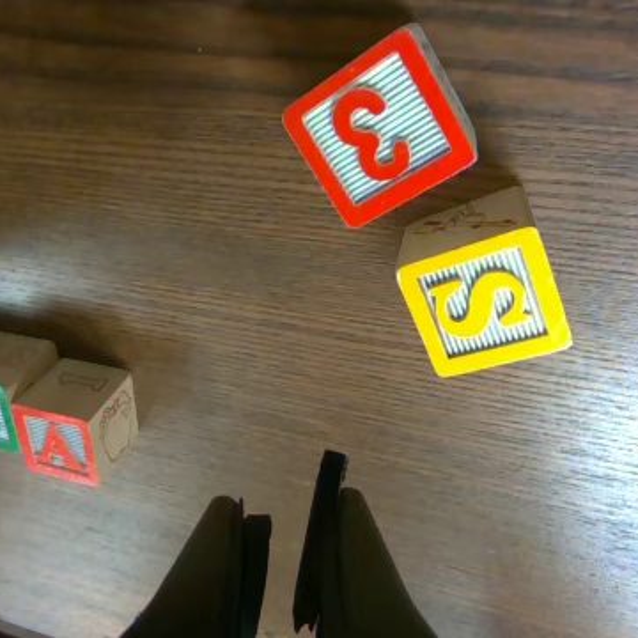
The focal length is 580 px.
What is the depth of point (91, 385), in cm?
20.1
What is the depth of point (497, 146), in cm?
13.8
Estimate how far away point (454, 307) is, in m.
0.129
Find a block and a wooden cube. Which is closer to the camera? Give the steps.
Block: pixel (475, 272), depth ≈ 12.4 cm
Wooden cube: pixel (73, 413), depth ≈ 18.9 cm
Compare the depths: 12.4 < 18.9
Answer: block
